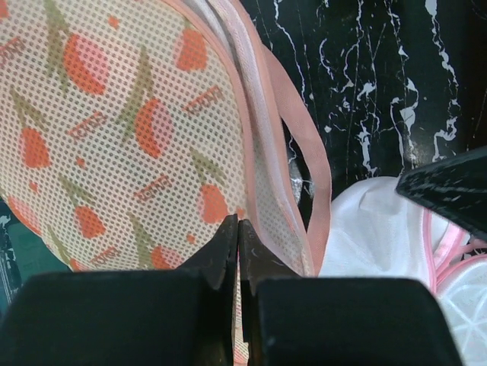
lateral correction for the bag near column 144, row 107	Left
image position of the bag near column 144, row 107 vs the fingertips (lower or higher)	Higher
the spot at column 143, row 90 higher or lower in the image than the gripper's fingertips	Higher
